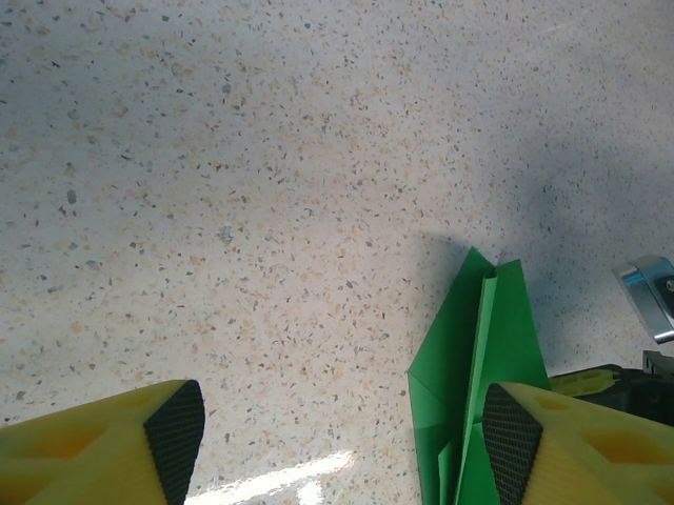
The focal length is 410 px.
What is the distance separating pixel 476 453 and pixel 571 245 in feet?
0.618

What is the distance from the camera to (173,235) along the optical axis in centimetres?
18.3

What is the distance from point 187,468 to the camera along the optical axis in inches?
3.42

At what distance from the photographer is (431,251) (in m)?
0.259

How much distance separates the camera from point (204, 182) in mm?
191

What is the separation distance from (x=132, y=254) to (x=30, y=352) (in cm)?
5.2

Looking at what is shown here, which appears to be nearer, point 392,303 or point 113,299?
point 113,299

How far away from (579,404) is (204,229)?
0.160 meters

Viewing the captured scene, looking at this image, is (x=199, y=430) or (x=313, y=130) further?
(x=313, y=130)

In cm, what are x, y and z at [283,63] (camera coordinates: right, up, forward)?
(-2.8, 9.9, 21.4)

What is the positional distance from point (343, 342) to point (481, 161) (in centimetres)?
16.2

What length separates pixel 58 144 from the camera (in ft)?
0.533

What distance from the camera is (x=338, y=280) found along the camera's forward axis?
224mm

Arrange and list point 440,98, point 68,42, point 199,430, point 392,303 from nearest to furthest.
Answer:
point 199,430, point 68,42, point 392,303, point 440,98

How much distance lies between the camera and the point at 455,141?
0.901 feet

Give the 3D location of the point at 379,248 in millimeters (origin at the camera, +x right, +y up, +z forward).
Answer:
(25, 2, 239)

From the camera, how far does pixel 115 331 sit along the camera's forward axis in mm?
169
